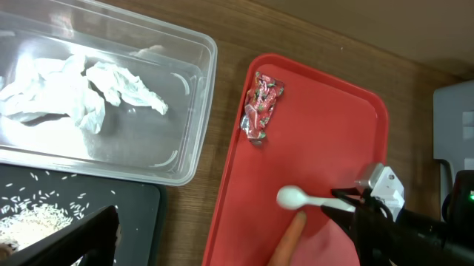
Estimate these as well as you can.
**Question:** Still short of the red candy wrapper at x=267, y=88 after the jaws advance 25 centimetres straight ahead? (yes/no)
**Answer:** Yes.

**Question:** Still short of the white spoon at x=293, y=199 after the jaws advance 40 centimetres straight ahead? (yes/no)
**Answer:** No.

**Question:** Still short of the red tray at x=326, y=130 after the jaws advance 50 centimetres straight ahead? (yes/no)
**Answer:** No.

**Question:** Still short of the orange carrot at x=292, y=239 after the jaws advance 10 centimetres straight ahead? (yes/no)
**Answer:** Yes.

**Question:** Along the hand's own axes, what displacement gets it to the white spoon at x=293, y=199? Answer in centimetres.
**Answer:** In the tool frame, the offset from the fingertips to the white spoon at x=293, y=199 is 9.1 centimetres to the right, 19.3 centimetres down and 23.0 centimetres forward.

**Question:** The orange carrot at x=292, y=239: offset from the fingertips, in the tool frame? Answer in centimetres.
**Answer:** The fingertips will meet the orange carrot at x=292, y=239 after a gripper-frame move of 8.5 centimetres to the right, 23.6 centimetres down and 18.9 centimetres forward.

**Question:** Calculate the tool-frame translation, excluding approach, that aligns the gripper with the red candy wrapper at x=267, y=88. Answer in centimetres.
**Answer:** Go 5.1 centimetres to the right and 3.7 centimetres down.

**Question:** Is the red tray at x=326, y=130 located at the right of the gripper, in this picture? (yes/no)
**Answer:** Yes.

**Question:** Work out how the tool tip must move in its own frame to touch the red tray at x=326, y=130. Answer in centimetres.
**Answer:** The fingertips will meet the red tray at x=326, y=130 after a gripper-frame move of 16.5 centimetres to the right, 11.8 centimetres down and 33.0 centimetres forward.

